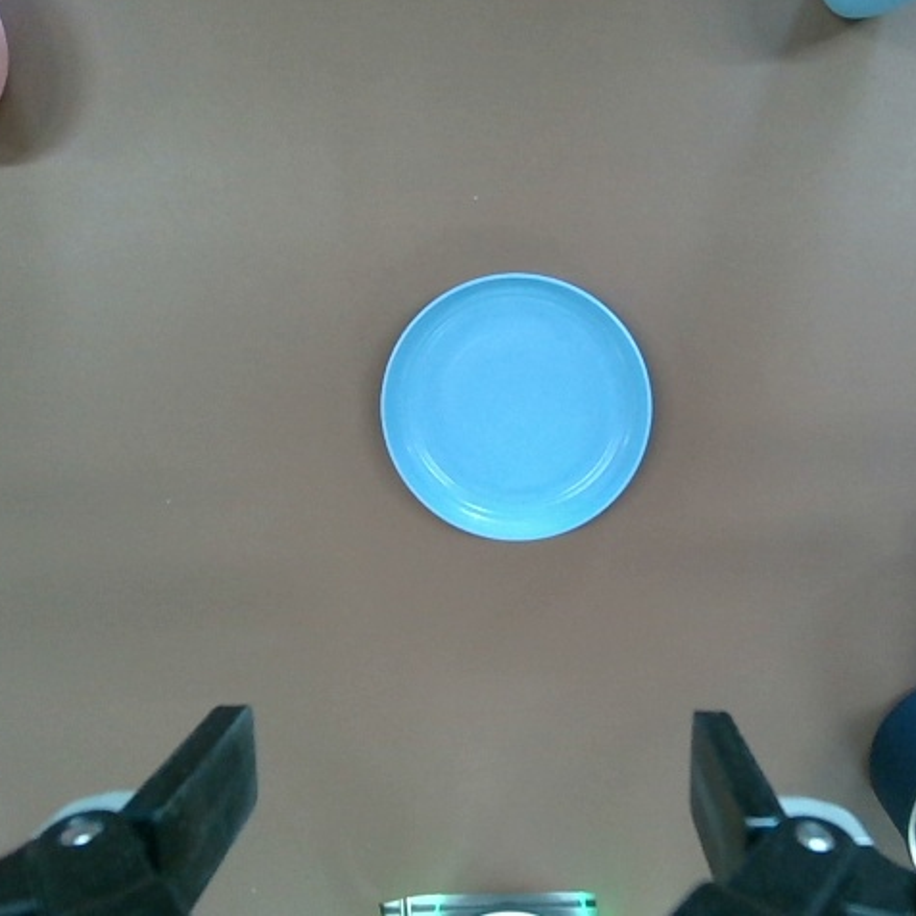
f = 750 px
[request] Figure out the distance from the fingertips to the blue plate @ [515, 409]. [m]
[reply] roughly 0.413m
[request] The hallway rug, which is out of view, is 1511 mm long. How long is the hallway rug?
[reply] The hallway rug is 1511 mm long.
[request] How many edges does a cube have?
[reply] A cube has 12 edges.
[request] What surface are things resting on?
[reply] They are on a plain brownish surface.
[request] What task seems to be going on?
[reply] A gripper seems to be positioned over a tabletop, perhaps to pick up or place something.
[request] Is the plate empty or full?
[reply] Empty
